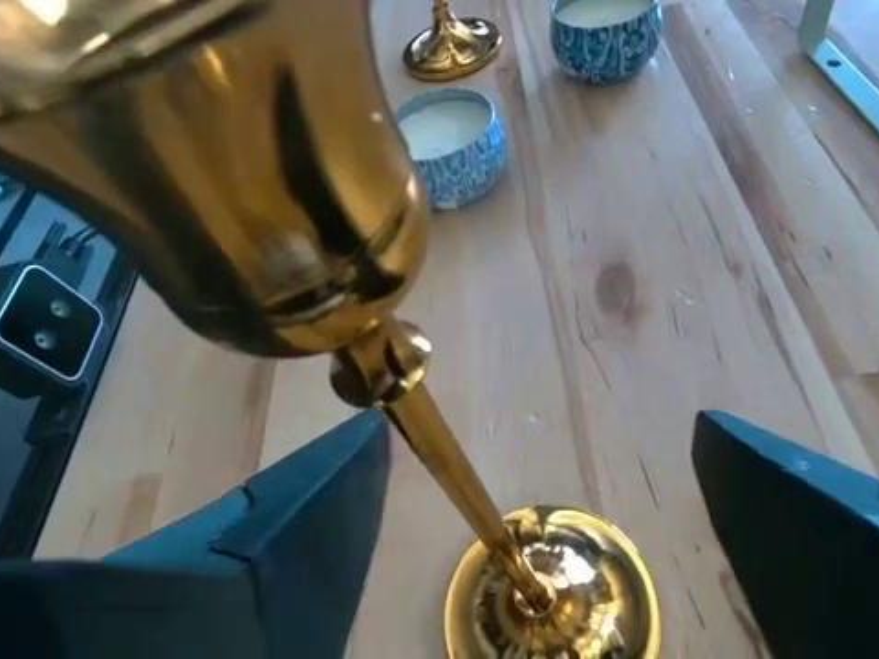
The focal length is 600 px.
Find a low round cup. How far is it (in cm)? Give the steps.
Pixel: (605, 54)
Edges: (552, 42), (658, 42)
Size in pixels = 658 - 552 = 106 px
Physical size ~ 5.8 cm
Depth = focal length * physical size / size in pixels = 600 * 5.8 / 106 = 32.8 cm
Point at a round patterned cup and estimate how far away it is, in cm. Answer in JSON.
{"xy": [445, 119], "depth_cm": 30.1}
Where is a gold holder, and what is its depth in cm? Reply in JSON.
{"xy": [451, 52], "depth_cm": 37.7}
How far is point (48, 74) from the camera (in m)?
0.04
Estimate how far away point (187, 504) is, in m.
0.23
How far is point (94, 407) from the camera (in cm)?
27.4
